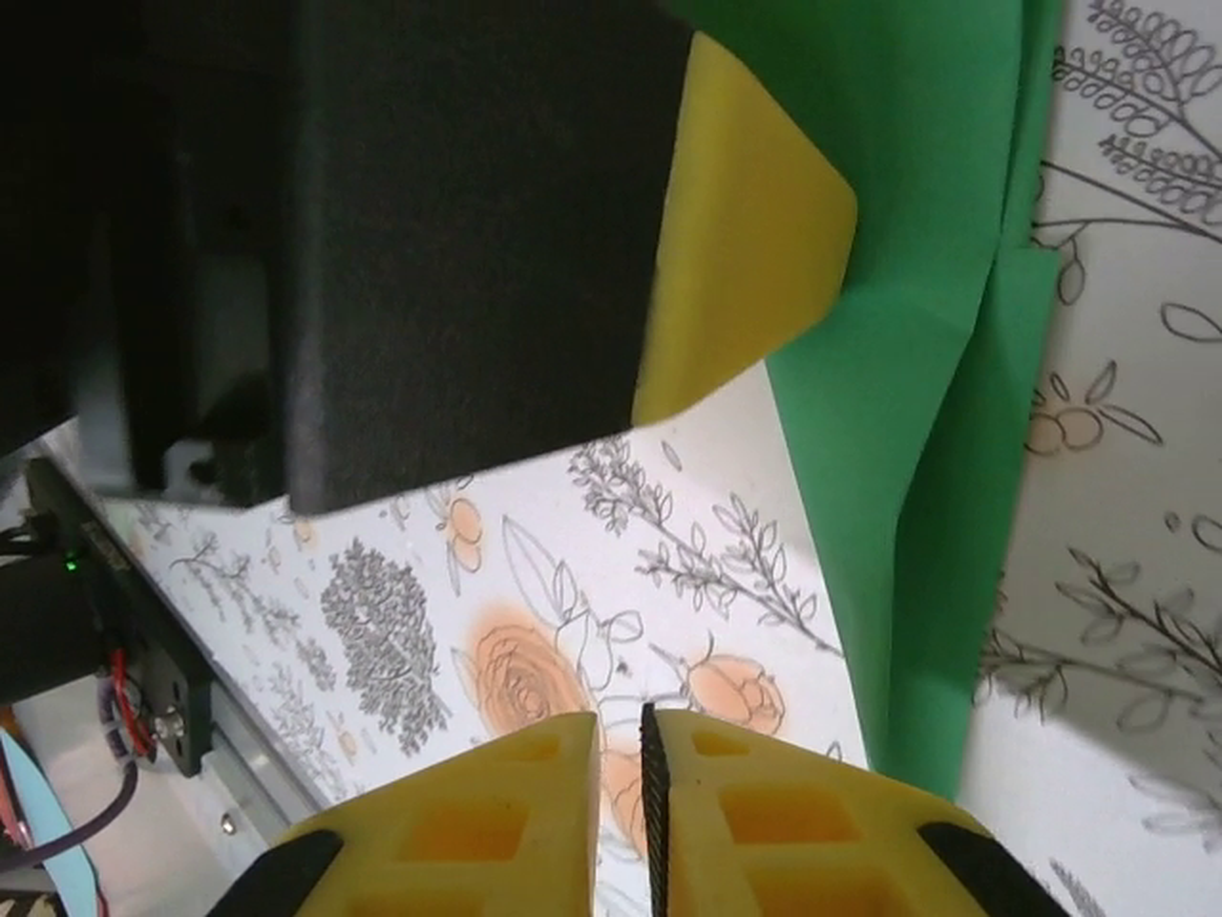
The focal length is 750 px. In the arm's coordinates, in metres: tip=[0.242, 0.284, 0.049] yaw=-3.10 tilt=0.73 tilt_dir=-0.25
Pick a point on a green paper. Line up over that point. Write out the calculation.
Green paper: at (898, 86)
Spot straight below the gripper: (776, 629)
Error right in the picture ≈ 0.015 m
Error up in the picture ≈ 0.078 m
Picture right, in the arm's axes = (cos(yaw), sin(yaw)) = (cos(-3.10), sin(-3.10)) = (-0.999, -0.042)
Picture up, in the arm's axes = (-sin(yaw), cos(yaw)) = (0.042, -0.999)
Move = error right * picture right + error up * picture up = 0.015 * (-0.999, -0.042) + 0.078 * (0.042, -0.999) = (-0.012, -0.079) m
Goal = tip + move = (0.242, 0.284) + (-0.012, -0.079) = (0.230, 0.205) m
Length of the move = sqrt((-0.012)^2 + (-0.079)^2) = 0.080 m
Lined up before moving (within 0.02 m)? 0.080 >= 0.02, so no
